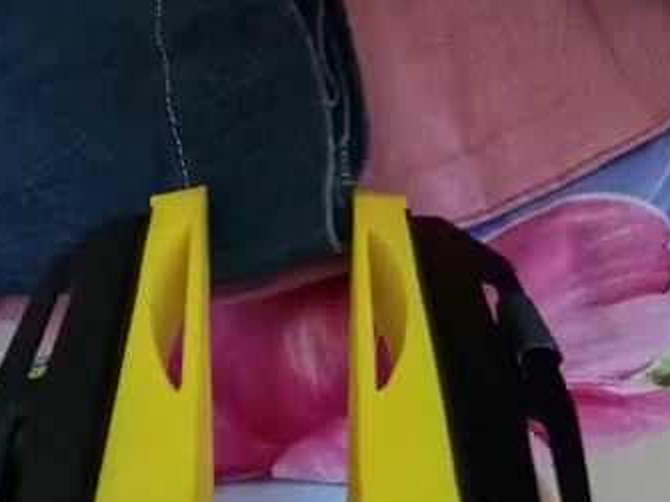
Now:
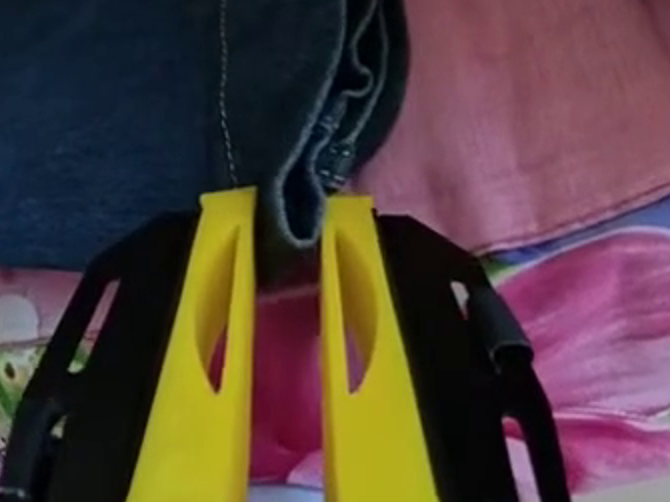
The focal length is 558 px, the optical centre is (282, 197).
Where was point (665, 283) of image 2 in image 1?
[617, 246]
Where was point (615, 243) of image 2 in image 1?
[562, 212]
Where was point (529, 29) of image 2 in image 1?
[461, 15]
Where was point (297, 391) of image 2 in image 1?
[272, 385]
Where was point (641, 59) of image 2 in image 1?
[572, 31]
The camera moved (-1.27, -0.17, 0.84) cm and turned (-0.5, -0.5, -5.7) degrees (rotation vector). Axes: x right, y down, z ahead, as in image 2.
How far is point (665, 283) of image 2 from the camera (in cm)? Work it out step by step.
Same point in image 1: (617, 246)
Lens distortion: too large to triangulate
Depth by eye ≈ 14.2 cm
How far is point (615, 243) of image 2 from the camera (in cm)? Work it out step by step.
Same point in image 1: (562, 212)
Lens distortion: too large to triangulate
Depth by eye ≈ 14.6 cm
